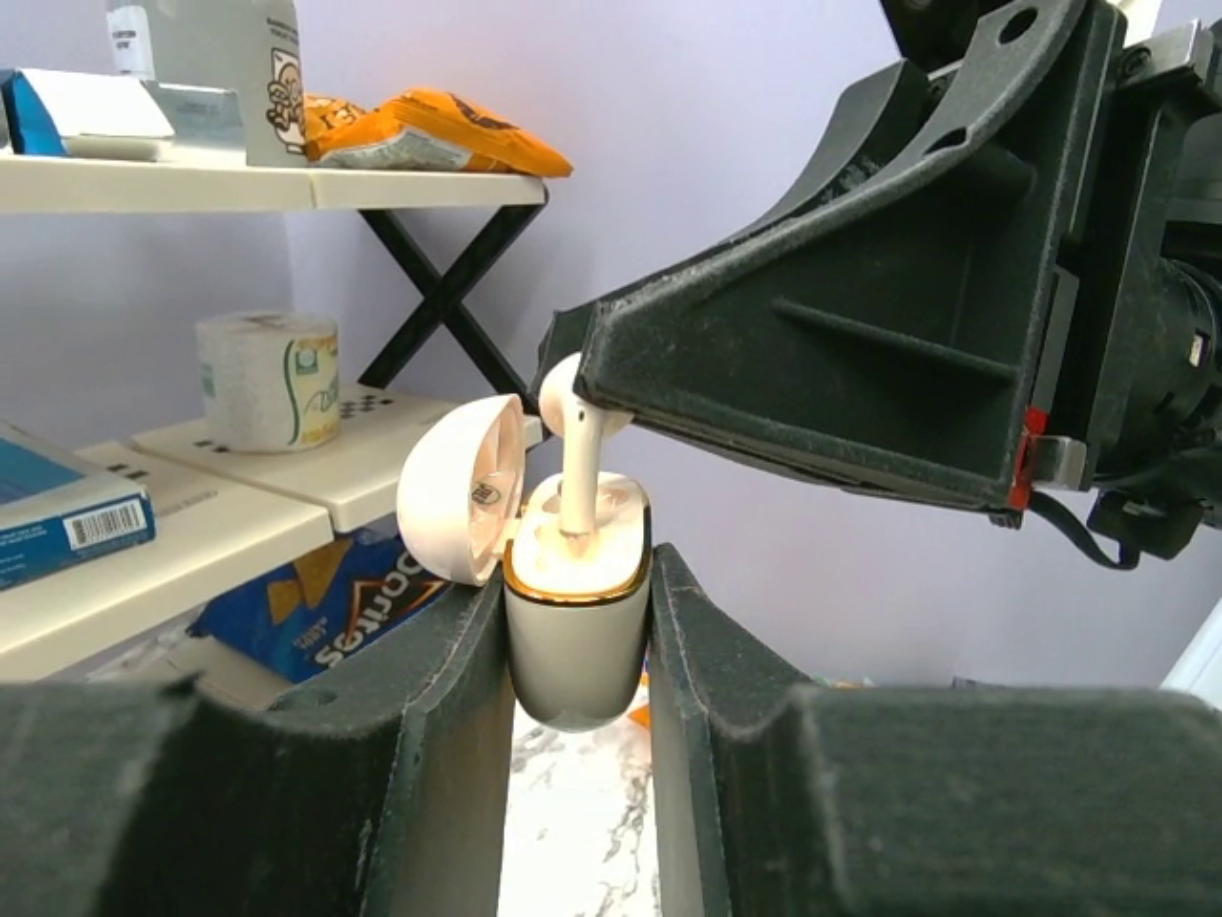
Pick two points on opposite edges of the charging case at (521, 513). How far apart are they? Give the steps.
Real span ≈ 5.1 cm
Opposite edges: (448, 414), (639, 674)
Apparent span = √((639 - 448)² + (674 - 414)²) = 323 px
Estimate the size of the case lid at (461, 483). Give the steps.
Real span ≈ 2.8 cm
Opposite edges: (461, 407), (461, 581)
Apparent span = 581 - 407 = 174 px
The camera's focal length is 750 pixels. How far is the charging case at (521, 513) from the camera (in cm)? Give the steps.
Distance from the camera = focal length · real span / apparent span = 750 · 5.1 / 323 = 11.8 cm
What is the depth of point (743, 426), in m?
0.125
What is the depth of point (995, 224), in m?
0.142
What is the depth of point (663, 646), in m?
0.094
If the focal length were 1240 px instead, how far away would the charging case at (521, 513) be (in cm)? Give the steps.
Distance from the camera = focal length · real span / apparent span = 1240 · 5.1 / 323 = 19.6 cm
